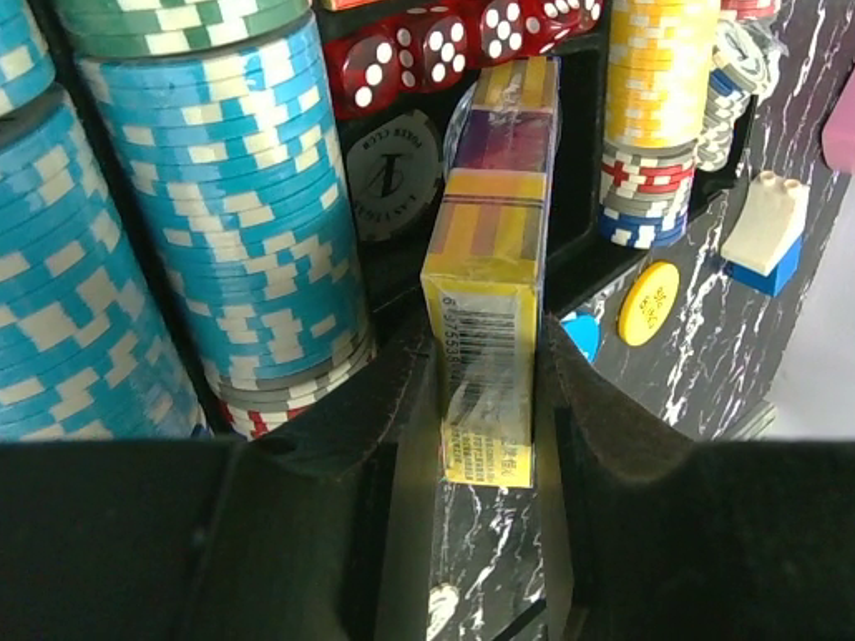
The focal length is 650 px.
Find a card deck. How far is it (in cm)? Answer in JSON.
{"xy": [493, 243], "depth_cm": 11.8}
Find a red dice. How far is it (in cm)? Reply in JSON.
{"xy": [459, 35], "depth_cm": 15.7}
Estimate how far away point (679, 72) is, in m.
0.20
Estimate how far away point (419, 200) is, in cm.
19.4
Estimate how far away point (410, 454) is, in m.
0.09
